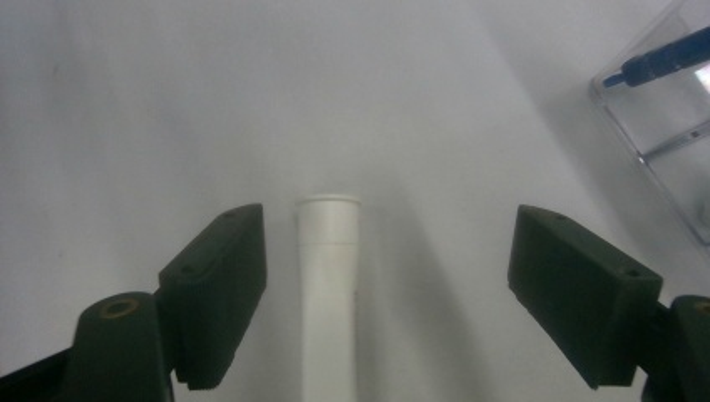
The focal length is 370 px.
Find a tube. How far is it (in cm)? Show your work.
Location: (329, 283)
Edge pixels: (302, 298), (354, 298)
Apparent size = 354 − 302 = 52 px
True size ≈ 1.9 cm
Depth = focal length × true size ÷ apparent size = 370 × 1.9 ÷ 52 = 13.5 cm
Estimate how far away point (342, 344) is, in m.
0.129
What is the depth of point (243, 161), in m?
0.169
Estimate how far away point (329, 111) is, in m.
0.173
